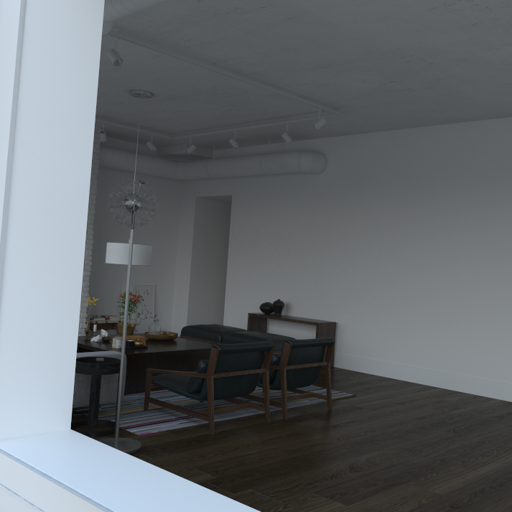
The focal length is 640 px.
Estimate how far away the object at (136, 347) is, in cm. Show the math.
Endpoints: (126, 347), (147, 346)
Physical size ≈ 22.4 cm
Apparent size = sqrt((147 - 126)^2 + (347 - 346)^2) = 21 px
Distance from the camera = focal length * physical size / apparent size = 640 * 22.4 / 21 = 682.7 cm
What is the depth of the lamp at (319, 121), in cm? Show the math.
Endpoints: (321, 110), (314, 127)
Physical size ≈ 21.3 cm
Apparent size = sqrt((321 - 314)^2 + (127 - 110)^2) = 18 px
Distance from the camera = focal length * physical size / apparent size = 640 * 21.3 / 18 = 757.3 cm
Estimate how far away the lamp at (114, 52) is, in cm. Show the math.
Endpoints: (112, 36), (118, 66)
Physical size ≈ 25.3 cm
Apparent size = sqrt((118 - 112)^2 + (66 - 36)^2) = 31 px
Distance from the camera = focal length * physical size / apparent size = 640 * 25.3 / 31 = 522.3 cm
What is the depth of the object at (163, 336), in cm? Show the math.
Endpoints: (144, 336), (178, 336)
Physical size ≈ 38.8 cm
Apparent size = 178 - 144 = 34 px
Distance from the camera = focal length * physical size / apparent size = 640 * 38.8 / 34 = 730.4 cm
